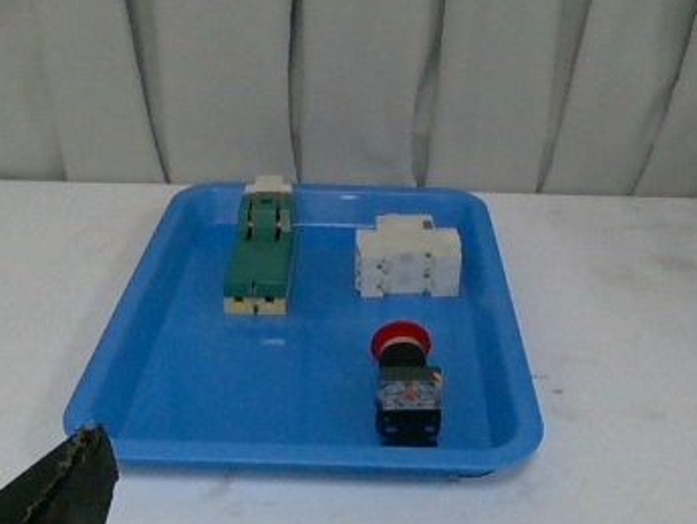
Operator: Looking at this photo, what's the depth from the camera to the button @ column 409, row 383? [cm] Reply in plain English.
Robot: The photo places the button @ column 409, row 383 at a depth of 45.9 centimeters.
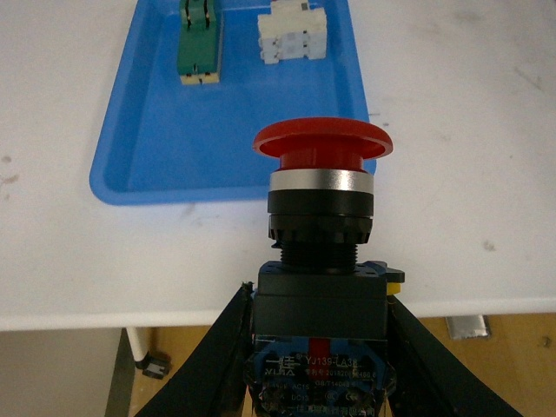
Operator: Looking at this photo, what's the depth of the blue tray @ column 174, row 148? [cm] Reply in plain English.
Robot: The photo places the blue tray @ column 174, row 148 at a depth of 36.8 centimeters.
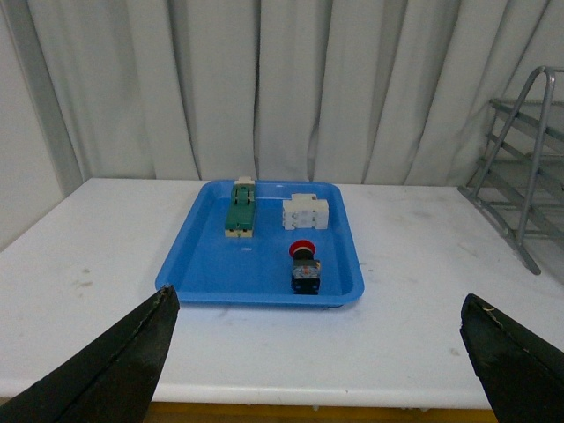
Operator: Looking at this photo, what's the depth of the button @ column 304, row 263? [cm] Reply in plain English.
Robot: The photo places the button @ column 304, row 263 at a depth of 46.6 centimeters.
